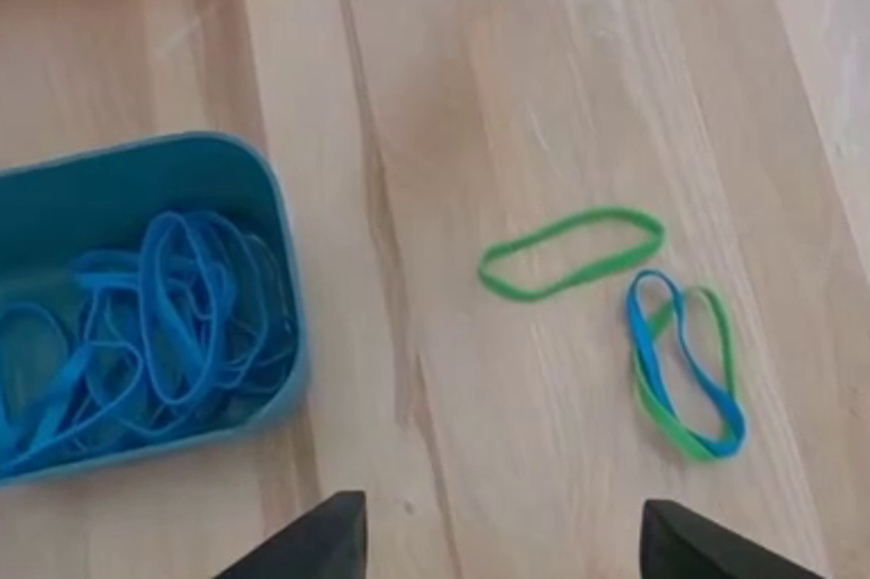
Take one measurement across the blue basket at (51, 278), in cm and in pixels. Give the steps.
Actual size: about 10.7 cm
Edges: (29, 168), (90, 465)
Size in pixels = sqrt((90 - 29)^2 + (465 - 168)^2) = 303 px
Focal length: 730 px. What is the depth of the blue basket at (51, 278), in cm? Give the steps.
Depth = focal length * actual size / size in pixels = 730 * 10.7 / 303 = 25.8 cm
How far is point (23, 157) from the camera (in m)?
0.315
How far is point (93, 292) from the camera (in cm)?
28.4
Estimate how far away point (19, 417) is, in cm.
28.4
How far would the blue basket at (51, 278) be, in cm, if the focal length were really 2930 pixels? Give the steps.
Depth = focal length * actual size / size in pixels = 2930 * 10.7 / 303 = 103.5 cm
